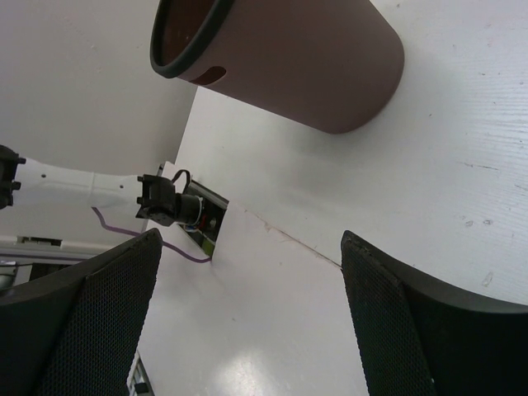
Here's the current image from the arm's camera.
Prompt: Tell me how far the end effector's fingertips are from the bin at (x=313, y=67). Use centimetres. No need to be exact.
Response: 24

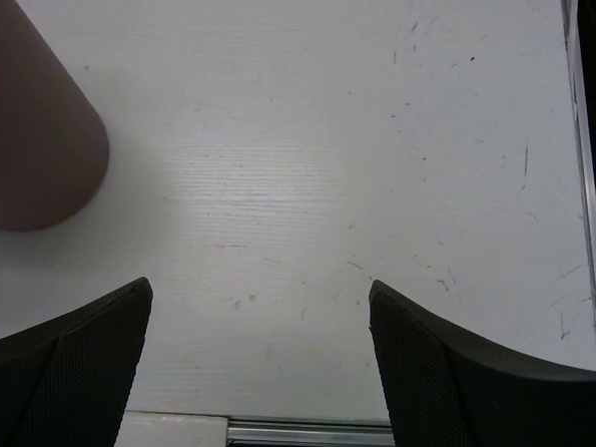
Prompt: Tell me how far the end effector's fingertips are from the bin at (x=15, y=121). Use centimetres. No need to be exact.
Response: 21

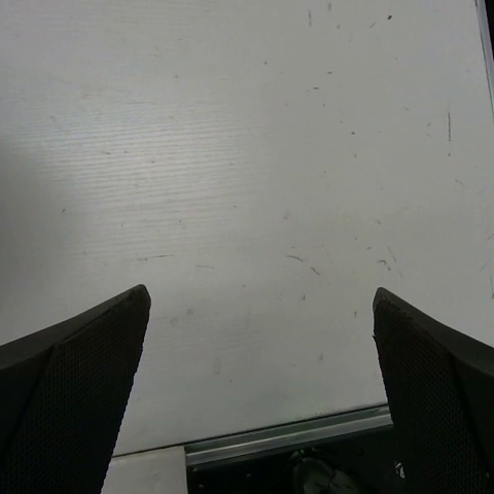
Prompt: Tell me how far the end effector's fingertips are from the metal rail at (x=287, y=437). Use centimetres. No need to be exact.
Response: 25

